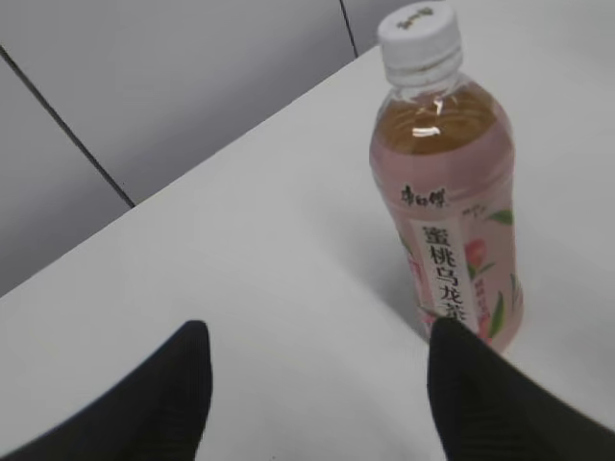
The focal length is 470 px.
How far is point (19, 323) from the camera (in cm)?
46.8
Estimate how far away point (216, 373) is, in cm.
35.2
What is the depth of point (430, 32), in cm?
16.8
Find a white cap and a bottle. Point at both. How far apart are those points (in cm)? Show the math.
White cap: at (419, 36), depth ≈ 16.9 cm
Bottle: at (443, 149), depth ≈ 18.9 cm
Offset in the image plane ≈ 4.0 cm
Depth offset = 18.9 - 16.9 = 2.0 cm
Total distance = √(offset in the image plane² + depth offset²) = √(4.0² + 2.0²) = 4.5 cm
